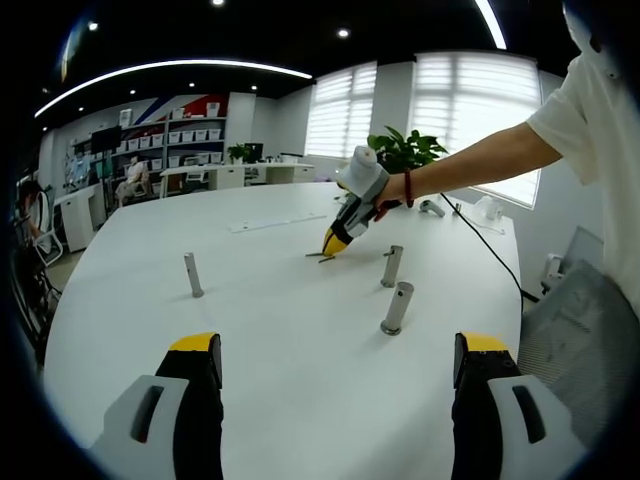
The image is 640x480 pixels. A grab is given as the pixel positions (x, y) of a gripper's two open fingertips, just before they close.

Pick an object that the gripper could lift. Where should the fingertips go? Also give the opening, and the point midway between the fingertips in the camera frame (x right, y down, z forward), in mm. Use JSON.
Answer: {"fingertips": [[390, 292], [407, 325]], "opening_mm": 58, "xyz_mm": [73, 72, 225]}

